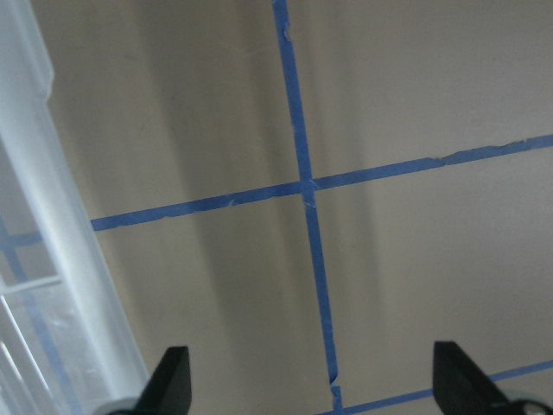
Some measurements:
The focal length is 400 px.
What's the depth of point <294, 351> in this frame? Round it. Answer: 37cm, roughly.
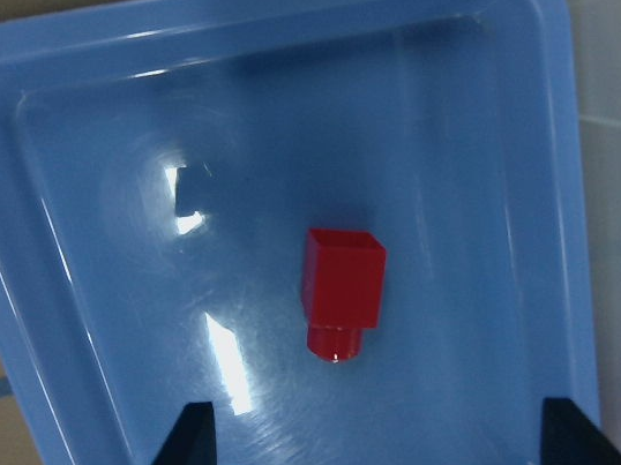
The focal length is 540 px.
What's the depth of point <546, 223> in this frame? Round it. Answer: 24cm, roughly.
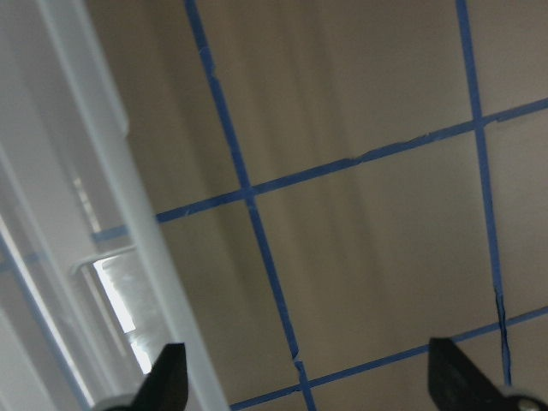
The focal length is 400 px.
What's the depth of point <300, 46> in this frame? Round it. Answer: 35cm, roughly.
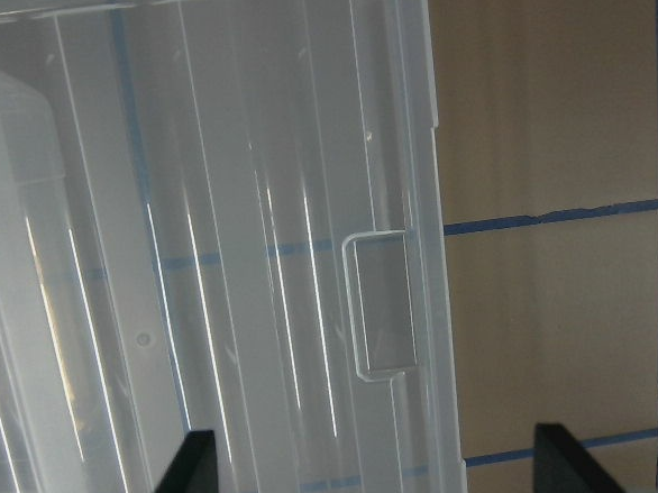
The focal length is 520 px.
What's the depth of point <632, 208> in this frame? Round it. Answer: 49cm, roughly.
